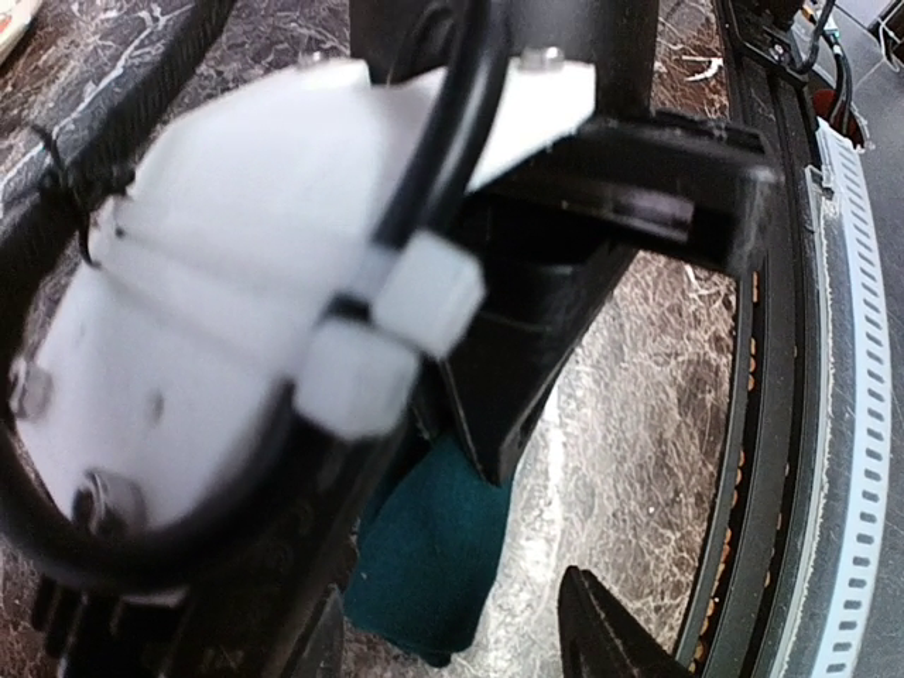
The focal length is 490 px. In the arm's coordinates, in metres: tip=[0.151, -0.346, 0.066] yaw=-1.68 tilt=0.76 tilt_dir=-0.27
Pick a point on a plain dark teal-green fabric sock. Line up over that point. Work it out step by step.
Plain dark teal-green fabric sock: at (431, 533)
Spot straight below the gripper: (437, 577)
Offset right in the picture ~ -0.001 m
Offset up in the picture ~ 0.011 m
Picture right, in the arm's axes = (cos(yaw), sin(yaw)) = (cos(-1.68), sin(-1.68)) = (-0.109, -0.994)
Picture up, in the arm's axes = (-sin(yaw), cos(yaw)) = (0.994, -0.109)
Move = offset right * picture right + offset up * picture up = -0.001 * (-0.109, -0.994) + 0.011 * (0.994, -0.109) = (0.011, 0.000) m
New position = tip + move = (0.151, -0.346) + (0.011, 0.000) = (0.162, -0.346) m
Length of the move = sqrt(0.011**2 + 0.000**2) = 0.011 m
Lined up before moving (within 0.02 m)? 0.011 < 0.02, so yes
